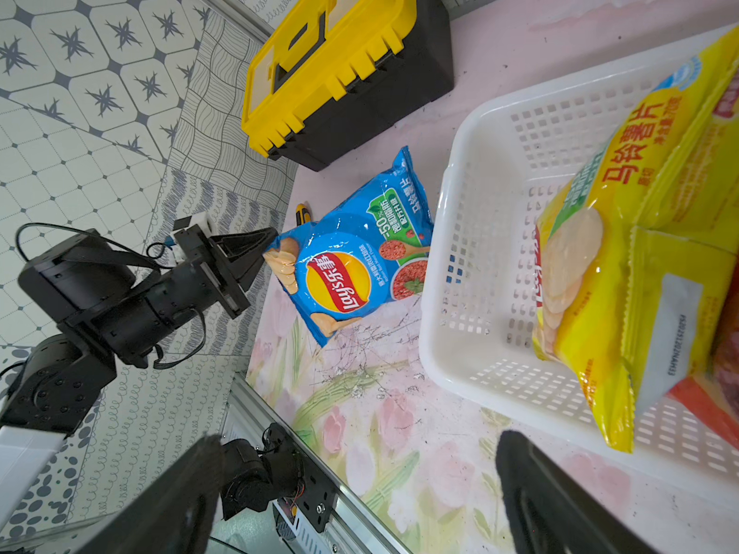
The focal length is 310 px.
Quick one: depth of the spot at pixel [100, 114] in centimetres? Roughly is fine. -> 52 cm
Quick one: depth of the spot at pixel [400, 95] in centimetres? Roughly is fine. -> 48 cm
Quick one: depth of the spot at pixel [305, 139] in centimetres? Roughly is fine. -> 55 cm
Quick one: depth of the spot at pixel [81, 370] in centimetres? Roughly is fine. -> 28 cm
